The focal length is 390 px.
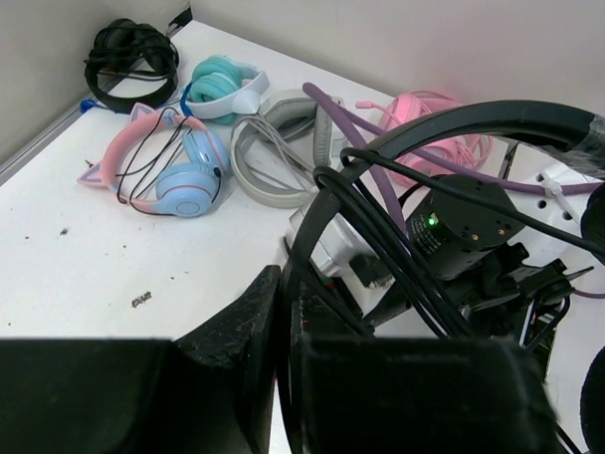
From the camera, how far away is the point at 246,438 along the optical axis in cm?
6.9

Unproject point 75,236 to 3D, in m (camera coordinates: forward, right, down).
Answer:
(0.572, -0.336, 0.014)

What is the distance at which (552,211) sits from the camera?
0.286 meters

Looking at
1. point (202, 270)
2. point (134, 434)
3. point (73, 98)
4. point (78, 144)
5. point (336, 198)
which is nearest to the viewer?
point (134, 434)

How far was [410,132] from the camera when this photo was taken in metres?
0.111

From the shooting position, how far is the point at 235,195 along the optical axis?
2.039 feet

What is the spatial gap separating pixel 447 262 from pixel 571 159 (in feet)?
0.478

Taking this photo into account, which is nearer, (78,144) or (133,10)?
(78,144)

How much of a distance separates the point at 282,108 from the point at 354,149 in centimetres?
52.4

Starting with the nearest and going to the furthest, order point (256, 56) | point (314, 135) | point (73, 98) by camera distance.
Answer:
point (314, 135), point (73, 98), point (256, 56)

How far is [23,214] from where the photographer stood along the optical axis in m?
0.587

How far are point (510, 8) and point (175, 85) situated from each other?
1.816ft

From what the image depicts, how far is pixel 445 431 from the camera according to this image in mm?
29

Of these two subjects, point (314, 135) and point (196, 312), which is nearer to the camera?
point (196, 312)

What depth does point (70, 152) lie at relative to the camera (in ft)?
2.128

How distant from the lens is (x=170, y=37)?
82.8 centimetres

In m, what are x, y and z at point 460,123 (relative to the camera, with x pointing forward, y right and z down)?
(0.111, 0.045, -0.029)

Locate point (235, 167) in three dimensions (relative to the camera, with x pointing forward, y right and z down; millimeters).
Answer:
(584, -100, -88)

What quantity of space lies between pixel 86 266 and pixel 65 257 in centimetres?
3.6

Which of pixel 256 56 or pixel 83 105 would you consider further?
pixel 256 56

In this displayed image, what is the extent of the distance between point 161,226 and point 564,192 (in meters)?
0.507

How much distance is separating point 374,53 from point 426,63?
0.319ft

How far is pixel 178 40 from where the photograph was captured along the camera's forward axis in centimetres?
80.9
